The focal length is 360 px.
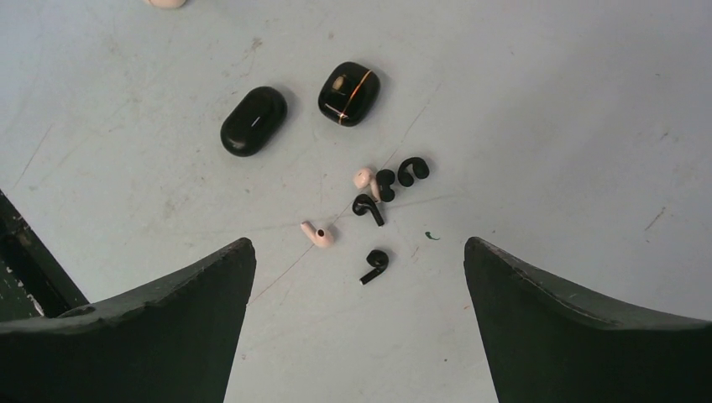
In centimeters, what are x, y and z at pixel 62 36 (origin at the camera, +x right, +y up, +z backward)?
(-29.5, 16.4, -35.5)

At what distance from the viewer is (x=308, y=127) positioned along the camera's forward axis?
0.32 m

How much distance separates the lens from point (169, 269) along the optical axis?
1.021 feet

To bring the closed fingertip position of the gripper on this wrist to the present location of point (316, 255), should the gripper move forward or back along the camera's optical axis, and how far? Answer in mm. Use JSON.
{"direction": "forward", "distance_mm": 154}

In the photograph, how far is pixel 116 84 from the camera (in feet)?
1.12

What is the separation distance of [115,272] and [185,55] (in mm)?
209

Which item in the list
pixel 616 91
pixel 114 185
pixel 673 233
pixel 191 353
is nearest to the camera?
pixel 191 353

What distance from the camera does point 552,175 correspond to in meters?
0.30

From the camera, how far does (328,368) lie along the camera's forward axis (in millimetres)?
289

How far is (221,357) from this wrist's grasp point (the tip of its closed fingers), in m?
0.06

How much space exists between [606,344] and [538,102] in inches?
11.43

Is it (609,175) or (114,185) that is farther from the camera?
(114,185)

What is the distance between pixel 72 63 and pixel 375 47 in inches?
11.67

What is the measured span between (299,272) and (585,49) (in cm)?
31.3

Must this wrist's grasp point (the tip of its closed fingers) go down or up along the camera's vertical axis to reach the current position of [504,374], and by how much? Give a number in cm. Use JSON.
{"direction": "down", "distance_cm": 3.4}

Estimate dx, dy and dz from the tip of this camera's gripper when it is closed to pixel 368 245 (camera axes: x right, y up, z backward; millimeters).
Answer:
(8, -18, -151)

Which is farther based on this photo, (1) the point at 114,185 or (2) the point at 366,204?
(1) the point at 114,185

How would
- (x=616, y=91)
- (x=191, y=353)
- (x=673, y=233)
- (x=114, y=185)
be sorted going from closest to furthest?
(x=191, y=353) < (x=673, y=233) < (x=616, y=91) < (x=114, y=185)

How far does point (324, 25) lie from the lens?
334 millimetres

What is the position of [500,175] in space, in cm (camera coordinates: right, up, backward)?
(11.8, 2.2, -30.1)

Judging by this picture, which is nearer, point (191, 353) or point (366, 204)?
point (191, 353)

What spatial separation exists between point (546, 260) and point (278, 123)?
247 millimetres

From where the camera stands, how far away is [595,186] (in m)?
0.29

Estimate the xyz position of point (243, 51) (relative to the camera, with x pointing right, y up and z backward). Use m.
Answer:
(-0.109, 0.141, -0.337)

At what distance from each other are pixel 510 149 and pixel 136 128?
0.34 meters

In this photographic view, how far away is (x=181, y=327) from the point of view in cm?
9.0

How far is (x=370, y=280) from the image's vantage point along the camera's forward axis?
293 mm
